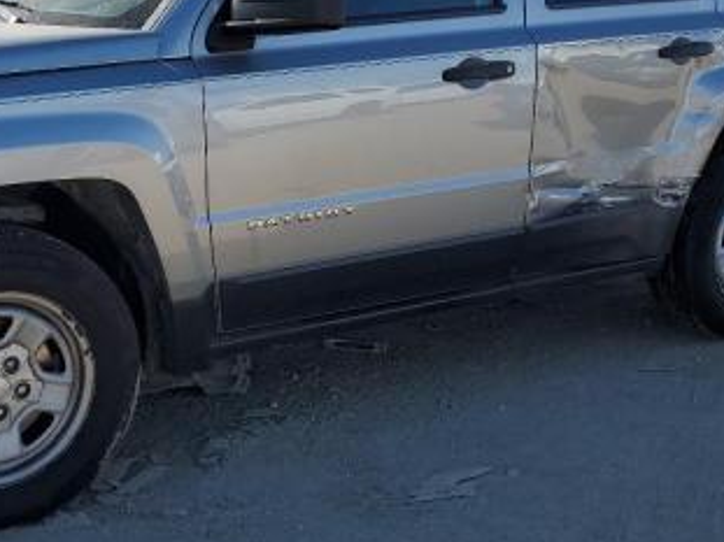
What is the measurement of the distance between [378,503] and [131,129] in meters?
1.33

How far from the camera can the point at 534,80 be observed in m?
4.29

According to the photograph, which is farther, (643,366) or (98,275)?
(643,366)

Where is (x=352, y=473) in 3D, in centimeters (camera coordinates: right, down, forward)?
(-3, 63, 390)

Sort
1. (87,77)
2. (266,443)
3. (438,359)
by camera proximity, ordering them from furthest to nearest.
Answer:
(438,359), (266,443), (87,77)

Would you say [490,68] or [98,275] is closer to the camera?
[98,275]

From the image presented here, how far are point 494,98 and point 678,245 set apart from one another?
1343 mm

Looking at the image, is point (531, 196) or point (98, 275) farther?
point (531, 196)

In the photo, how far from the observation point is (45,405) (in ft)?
11.2

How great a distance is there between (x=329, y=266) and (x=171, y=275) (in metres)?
0.58

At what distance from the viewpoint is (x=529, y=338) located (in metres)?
5.29

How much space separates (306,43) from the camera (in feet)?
12.2

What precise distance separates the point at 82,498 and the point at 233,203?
991 mm

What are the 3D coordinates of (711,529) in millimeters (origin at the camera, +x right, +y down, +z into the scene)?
(979, 728, 3660)

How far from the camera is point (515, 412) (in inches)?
176

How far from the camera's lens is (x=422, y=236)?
163 inches

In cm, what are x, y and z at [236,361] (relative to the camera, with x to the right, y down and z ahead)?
(-49, 35, 473)

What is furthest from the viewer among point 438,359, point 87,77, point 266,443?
point 438,359

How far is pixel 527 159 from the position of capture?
435cm

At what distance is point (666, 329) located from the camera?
214 inches

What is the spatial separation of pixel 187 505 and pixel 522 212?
1.62m

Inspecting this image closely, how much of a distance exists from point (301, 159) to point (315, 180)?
0.29 feet

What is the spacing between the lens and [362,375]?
474cm
